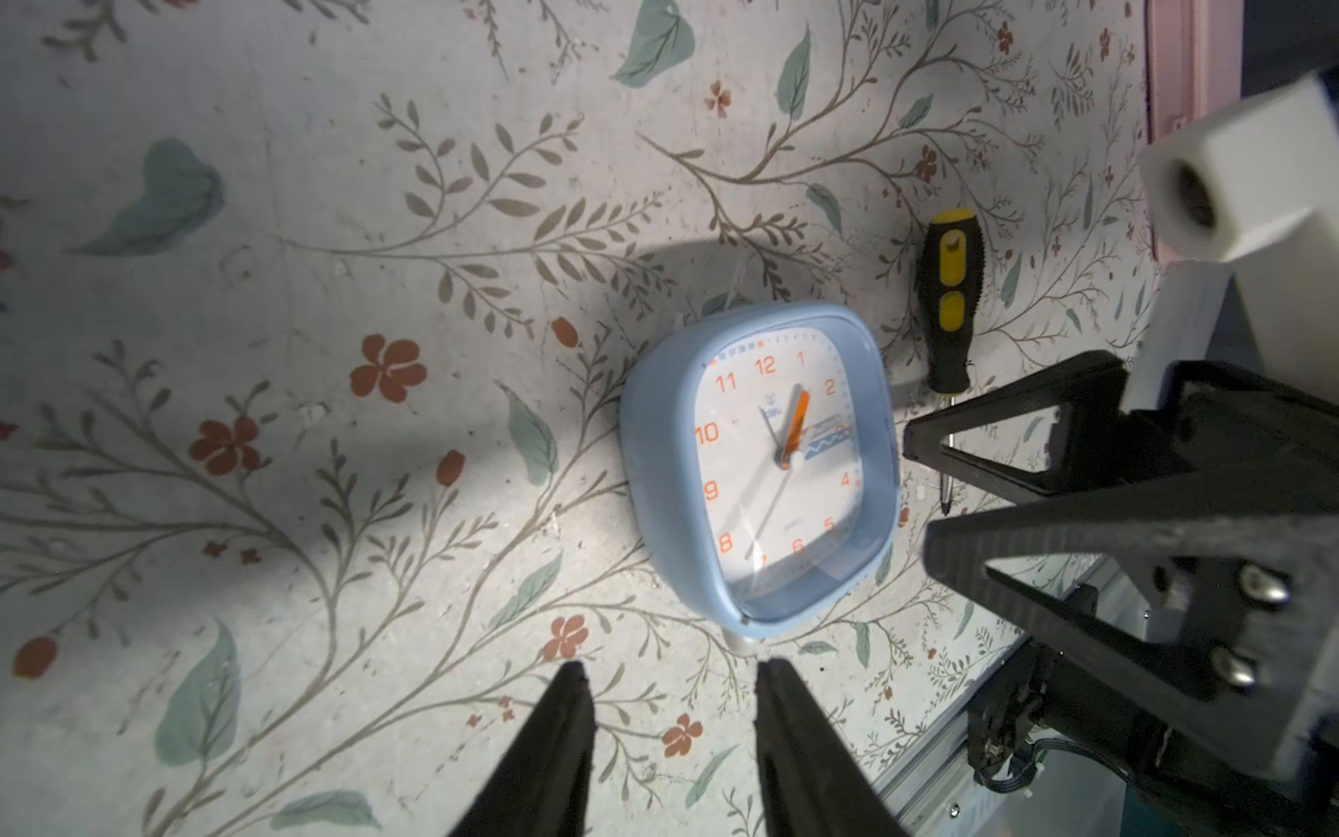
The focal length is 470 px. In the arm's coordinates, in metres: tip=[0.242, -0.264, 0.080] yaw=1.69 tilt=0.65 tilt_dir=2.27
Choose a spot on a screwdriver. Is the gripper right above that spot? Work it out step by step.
Screwdriver: at (950, 271)
Going straight down, the gripper lands at: (559, 564)
Offset right in the image ≈ 0.177 m
Offset up in the image ≈ 0.096 m
Image right, in the arm's axes = (cos(yaw), sin(yaw)) = (cos(1.69), sin(1.69)) = (-0.119, 0.993)
Image up, in the arm's axes = (-sin(yaw), cos(yaw)) = (-0.993, -0.119)
Move = offset right × image right + offset up × image up = 0.177 × (-0.119, 0.993) + 0.096 × (-0.993, -0.119) = (-0.116, 0.164) m
Goal = tip + move = (0.242, -0.264) + (-0.116, 0.164) = (0.126, -0.100) m
Length of the move = √((-0.116)² + 0.164²) = 0.201 m
Lined up (within 0.02 m)? 0.201 ≥ 0.02, so no
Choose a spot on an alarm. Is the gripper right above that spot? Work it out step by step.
Alarm: at (755, 411)
Going straight down, the gripper lands at: (559, 564)
Offset right in the image ≈ 0.055 m
Offset up in the image ≈ 0.046 m
Image right, in the arm's axes = (cos(yaw), sin(yaw)) = (cos(1.69), sin(1.69)) = (-0.119, 0.993)
Image up, in the arm's axes = (-sin(yaw), cos(yaw)) = (-0.993, -0.119)
Move = offset right × image right + offset up × image up = 0.055 × (-0.119, 0.993) + 0.046 × (-0.993, -0.119) = (-0.052, 0.049) m
Goal = tip + move = (0.242, -0.264) + (-0.052, 0.049) = (0.190, -0.215) m
Length of the move = √((-0.052)² + 0.049²) = 0.071 m
Lined up (within 0.02 m)? 0.071 ≥ 0.02, so no
